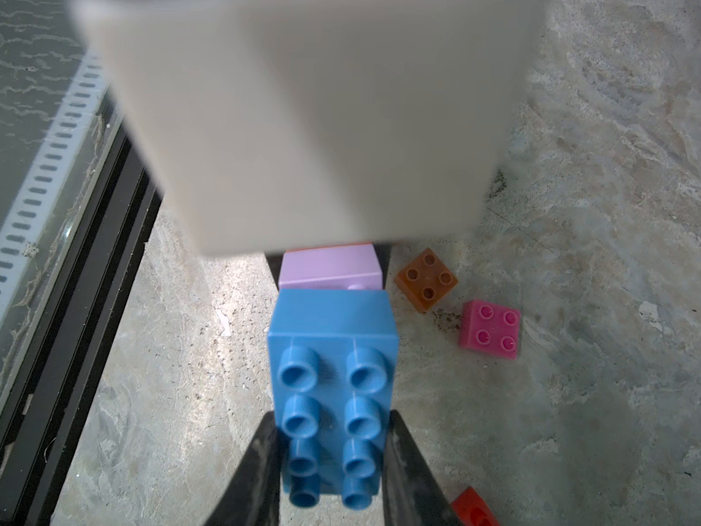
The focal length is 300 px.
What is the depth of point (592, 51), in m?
0.269
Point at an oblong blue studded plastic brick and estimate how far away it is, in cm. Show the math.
Pixel: (364, 363)
Edges: (367, 347), (367, 393)
Size in the image = 393 - 347 = 46 px
Real size ~ 1.2 cm
Distance from the camera = focal length * real size / size in the image = 300 * 1.2 / 46 = 7.8 cm
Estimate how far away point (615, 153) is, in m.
0.244
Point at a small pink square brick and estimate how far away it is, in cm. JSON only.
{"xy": [489, 322], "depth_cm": 20.3}
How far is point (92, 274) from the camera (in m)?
0.255
